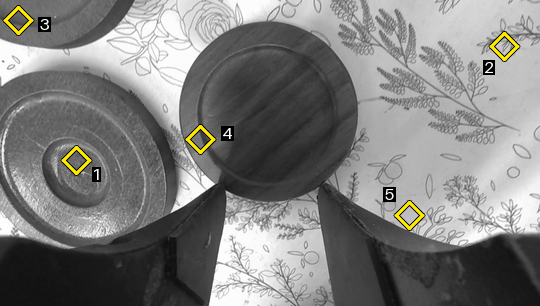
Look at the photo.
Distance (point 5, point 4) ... 121 millimetres
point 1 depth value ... 155 millimetres
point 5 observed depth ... 152 millimetres
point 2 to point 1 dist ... 226 millimetres
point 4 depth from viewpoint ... 142 millimetres
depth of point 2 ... 126 millimetres
